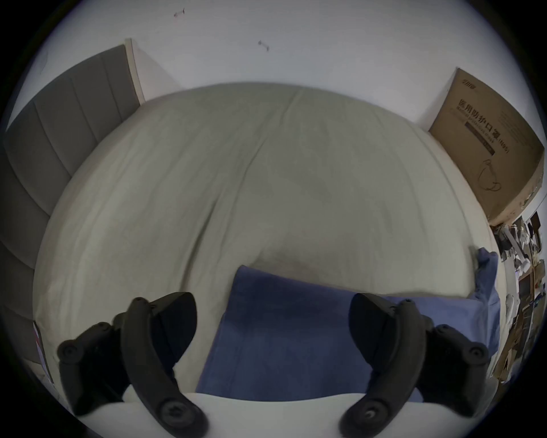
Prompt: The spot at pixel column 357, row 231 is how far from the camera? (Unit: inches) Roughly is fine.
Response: 6 in

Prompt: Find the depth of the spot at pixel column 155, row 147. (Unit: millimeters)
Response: 230 mm

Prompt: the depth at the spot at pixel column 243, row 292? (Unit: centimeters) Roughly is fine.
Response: 12 cm

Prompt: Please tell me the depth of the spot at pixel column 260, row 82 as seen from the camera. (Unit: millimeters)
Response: 487 mm

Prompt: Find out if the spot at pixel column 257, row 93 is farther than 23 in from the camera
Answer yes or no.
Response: no

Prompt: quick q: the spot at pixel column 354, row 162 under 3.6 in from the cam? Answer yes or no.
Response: no

